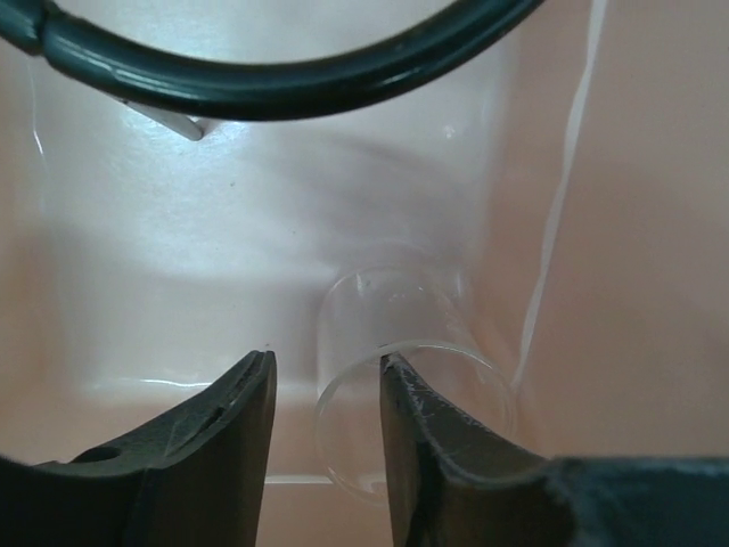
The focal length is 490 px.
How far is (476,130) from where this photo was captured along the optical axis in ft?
0.570

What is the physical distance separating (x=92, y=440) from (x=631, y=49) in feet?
0.712

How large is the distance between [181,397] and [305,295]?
0.068 meters

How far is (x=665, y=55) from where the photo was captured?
0.110 metres

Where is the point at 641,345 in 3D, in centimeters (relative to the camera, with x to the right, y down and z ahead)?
(6.3, 1.6, 11.1)

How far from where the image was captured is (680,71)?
10.6 cm

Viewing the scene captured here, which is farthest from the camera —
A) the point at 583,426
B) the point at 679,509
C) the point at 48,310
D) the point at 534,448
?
the point at 48,310

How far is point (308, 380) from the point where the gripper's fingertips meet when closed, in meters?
0.062

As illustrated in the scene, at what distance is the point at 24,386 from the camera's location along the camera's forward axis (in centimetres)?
17.4

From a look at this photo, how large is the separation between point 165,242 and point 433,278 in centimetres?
10.2

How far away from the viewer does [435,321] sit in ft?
0.631

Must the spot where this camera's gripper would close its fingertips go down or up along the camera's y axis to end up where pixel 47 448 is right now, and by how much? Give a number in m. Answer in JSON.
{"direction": "down", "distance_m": 0.038}

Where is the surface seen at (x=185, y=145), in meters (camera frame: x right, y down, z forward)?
(-0.062, -0.044, 0.166)

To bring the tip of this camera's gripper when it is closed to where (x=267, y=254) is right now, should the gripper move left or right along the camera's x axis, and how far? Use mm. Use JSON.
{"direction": "left", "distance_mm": 25}

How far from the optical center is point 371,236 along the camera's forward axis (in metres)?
0.184

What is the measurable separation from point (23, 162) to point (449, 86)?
14.7cm

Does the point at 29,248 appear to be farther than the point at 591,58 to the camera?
Yes

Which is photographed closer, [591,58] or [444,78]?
[591,58]

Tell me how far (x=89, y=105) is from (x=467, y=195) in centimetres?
13.4

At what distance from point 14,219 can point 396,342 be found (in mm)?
142

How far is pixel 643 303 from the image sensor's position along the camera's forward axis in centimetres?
11.3

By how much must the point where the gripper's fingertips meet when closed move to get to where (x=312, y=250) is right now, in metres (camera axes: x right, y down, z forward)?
(-0.008, -0.035, 0.036)

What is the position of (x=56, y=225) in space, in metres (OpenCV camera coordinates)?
(-0.110, -0.017, 0.170)

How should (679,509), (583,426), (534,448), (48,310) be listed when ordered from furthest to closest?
(48,310) > (534,448) > (583,426) > (679,509)

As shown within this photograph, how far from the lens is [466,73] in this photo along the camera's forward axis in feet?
0.546

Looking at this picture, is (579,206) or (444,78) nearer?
(579,206)

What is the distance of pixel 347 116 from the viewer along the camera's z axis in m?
0.168
